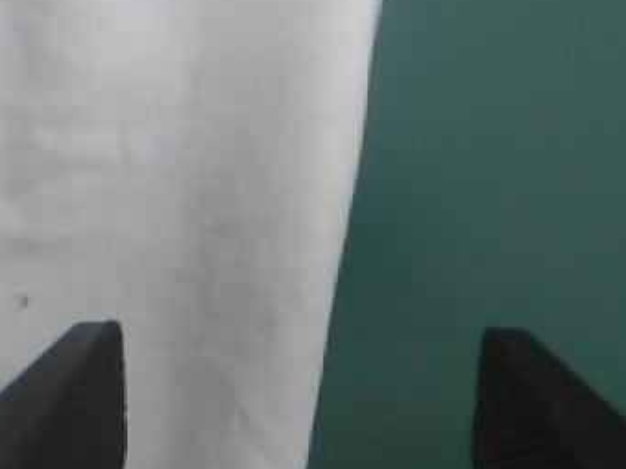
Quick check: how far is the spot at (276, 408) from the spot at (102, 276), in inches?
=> 1.8 in
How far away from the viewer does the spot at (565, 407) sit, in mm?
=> 99 mm
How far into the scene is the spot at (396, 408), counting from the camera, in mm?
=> 202 mm
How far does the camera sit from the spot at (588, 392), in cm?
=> 10.3 cm
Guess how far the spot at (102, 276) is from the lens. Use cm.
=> 18.6 cm
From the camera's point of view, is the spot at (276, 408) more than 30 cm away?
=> no
